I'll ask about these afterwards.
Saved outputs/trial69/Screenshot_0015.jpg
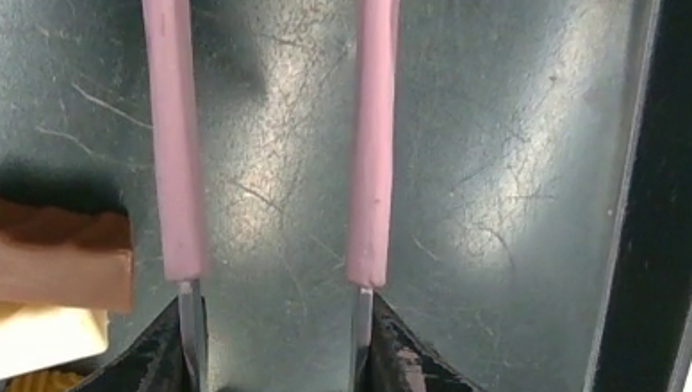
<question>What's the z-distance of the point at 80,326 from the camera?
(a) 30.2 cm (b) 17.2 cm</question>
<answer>b</answer>
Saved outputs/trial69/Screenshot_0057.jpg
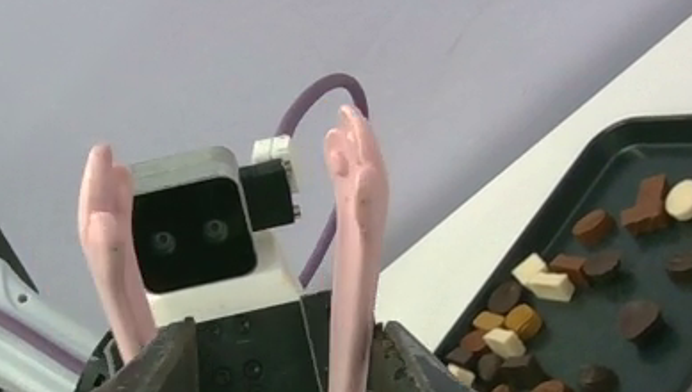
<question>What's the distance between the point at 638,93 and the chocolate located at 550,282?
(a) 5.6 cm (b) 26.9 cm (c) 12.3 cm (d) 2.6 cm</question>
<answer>b</answer>
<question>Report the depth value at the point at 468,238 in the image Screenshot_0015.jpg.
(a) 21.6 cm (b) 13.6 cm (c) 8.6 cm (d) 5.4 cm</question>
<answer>a</answer>
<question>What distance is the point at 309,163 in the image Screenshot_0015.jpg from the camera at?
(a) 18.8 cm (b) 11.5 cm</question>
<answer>a</answer>
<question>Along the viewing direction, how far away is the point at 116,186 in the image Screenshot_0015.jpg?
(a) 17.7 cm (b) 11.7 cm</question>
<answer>a</answer>
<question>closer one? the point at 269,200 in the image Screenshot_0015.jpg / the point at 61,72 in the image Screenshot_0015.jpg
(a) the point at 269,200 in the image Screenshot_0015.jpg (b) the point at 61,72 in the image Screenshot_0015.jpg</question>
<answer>b</answer>
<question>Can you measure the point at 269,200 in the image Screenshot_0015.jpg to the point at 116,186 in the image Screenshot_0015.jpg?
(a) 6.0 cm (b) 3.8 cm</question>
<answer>b</answer>
